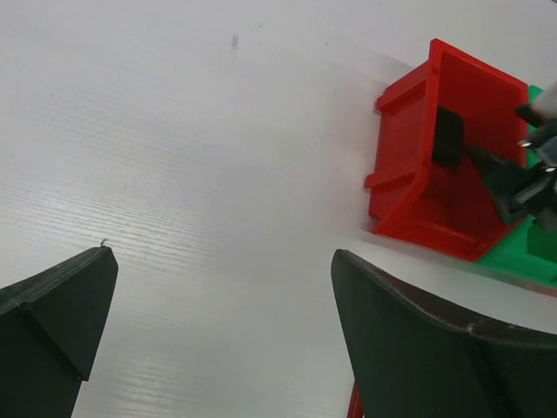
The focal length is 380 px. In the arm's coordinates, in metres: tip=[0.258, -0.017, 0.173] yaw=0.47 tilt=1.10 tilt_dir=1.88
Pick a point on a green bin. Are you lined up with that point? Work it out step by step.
Green bin: pixel (545, 257)
Spot straight below the gripper: (167, 270)
Error right in the picture ≈ 0.413 m
Error up in the picture ≈ 0.022 m
Picture right, in the arm's axes = (cos(yaw), sin(yaw)) = (cos(0.47), sin(0.47)) = (0.892, 0.453)
Picture up, in the arm's axes = (-sin(yaw), cos(yaw)) = (-0.453, 0.892)
Move = error right * picture right + error up * picture up = 0.413 * (0.892, 0.453) + 0.022 * (-0.453, 0.892) = (0.358, 0.207) m
Goal = tip + move = (0.258, -0.017) + (0.358, 0.207) = (0.616, 0.190) m
Length of the move = sqrt(0.358^2 + 0.207^2) = 0.414 m
Lined up (within 0.02 m)? 0.414 >= 0.02, so no
